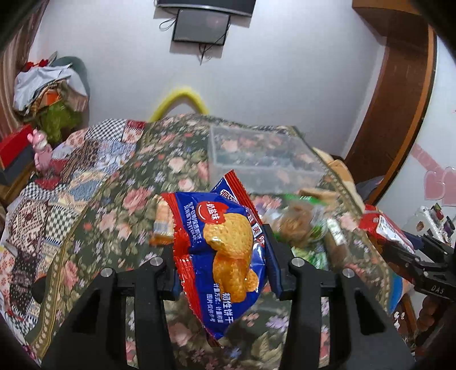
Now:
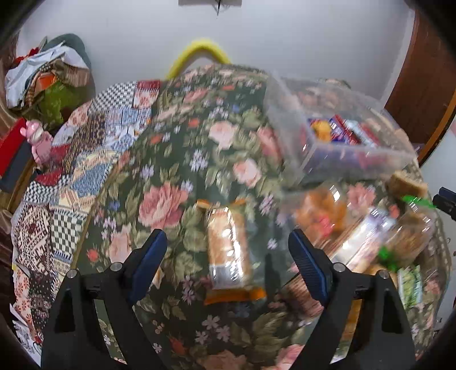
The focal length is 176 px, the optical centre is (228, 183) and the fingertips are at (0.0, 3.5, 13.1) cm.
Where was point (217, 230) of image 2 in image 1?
[162, 206]
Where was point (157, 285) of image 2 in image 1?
[126, 238]
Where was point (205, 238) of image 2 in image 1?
[155, 211]
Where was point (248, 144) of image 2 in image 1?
[189, 170]
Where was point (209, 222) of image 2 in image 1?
[158, 203]
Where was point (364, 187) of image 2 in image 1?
[271, 198]
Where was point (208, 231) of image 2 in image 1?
[157, 207]
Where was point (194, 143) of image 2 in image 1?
[159, 168]
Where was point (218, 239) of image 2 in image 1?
[161, 211]
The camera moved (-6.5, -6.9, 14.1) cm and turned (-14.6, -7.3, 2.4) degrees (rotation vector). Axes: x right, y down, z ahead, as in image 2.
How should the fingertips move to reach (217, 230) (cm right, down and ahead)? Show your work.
In image 1: (162, 206)
Lens distortion: small
With the camera's turn undone = (162, 206) rotated by (14.6, 7.3, -2.4) degrees = (187, 163)
Disparity in y = 163 − 230 = -67 px
Pixels from centre = 163 − 183 = -20 px
Depth = (focal length × move down − pixels from centre × move ahead) / disparity = (176 × (-6.9) − (-20) × 14.1) / (-67) = (-1214.4 − (-282)) / (-67) = -932.4 / (-67) = 13.9 cm
Right of the camera = (x − centre x) × depth / focal length = (217 − 228) × 13.9 / 176 = -0.9 cm
Down from the camera = (y − centre y) × depth / focal length = (230 − 183) × 13.9 / 176 = 3.7 cm
From the fingertips = (right, down, depth) − fingertips = (-0.9, 3.7, 13.9) − (0.0, 3.5, 13.1) = (-0.9, 0.2, 0.8) cm
Between the fingers? maybe
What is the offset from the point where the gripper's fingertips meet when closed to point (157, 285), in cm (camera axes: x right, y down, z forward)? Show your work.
In image 1: (126, 238)
Lens distortion: noticeable, but triangulation still works here
With the camera's turn undone = (126, 238) rotated by (14.6, 7.3, -2.4) degrees = (159, 193)
Disparity in y = 193 − 285 = -92 px
Pixels from centre = 193 − 183 = 10 px
Depth = (focal length × move down − pixels from centre × move ahead) / disparity = (176 × (-6.9) − 10 × 14.1) / (-92) = (-1214.4 − 141) / (-92) = -1355.4 / (-92) = 14.7 cm
Right of the camera ≈ -7.2 cm
Down from the camera ≈ 10.4 cm
From the fingertips = (right, down, depth) − fingertips = (-7.2, 10.4, 14.7) − (0.0, 3.5, 13.1) = (-7.2, 6.9, 1.6) cm
Between the fingers? no
